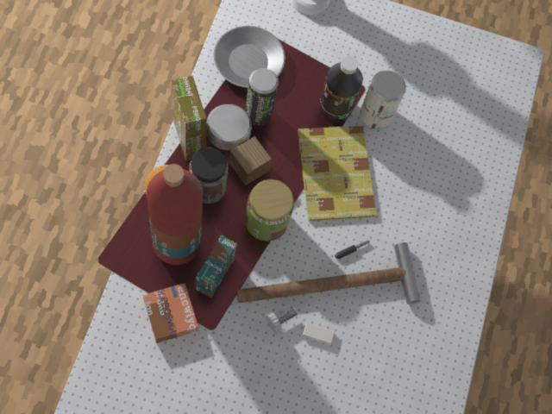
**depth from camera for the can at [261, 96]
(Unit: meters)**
1.57 meters

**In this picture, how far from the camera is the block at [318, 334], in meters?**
1.53 meters

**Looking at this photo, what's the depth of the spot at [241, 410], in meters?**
1.48 meters

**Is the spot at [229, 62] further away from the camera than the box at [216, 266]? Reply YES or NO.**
YES

